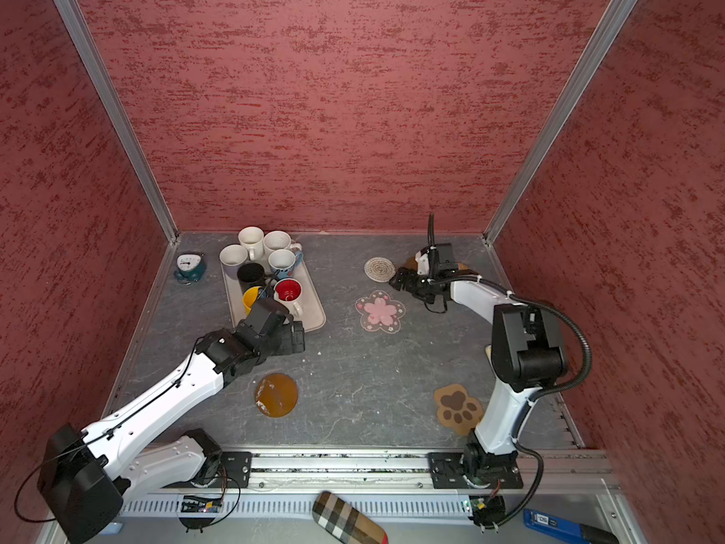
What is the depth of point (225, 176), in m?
1.076
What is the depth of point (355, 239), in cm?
123.1
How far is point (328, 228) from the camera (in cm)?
126.7
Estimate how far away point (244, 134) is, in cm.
96.4
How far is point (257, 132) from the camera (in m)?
0.955
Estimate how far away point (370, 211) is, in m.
1.190
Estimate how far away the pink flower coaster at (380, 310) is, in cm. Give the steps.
Edges: (355, 306), (404, 315)
Real size ≈ 15.1 cm
Size in the image = √((404 - 355)² + (315 - 306)²) = 50 px
Focal length ≈ 330 px
Depth = focal length · real size / size in the image = 330 · 15.1 / 50 = 99.7 cm
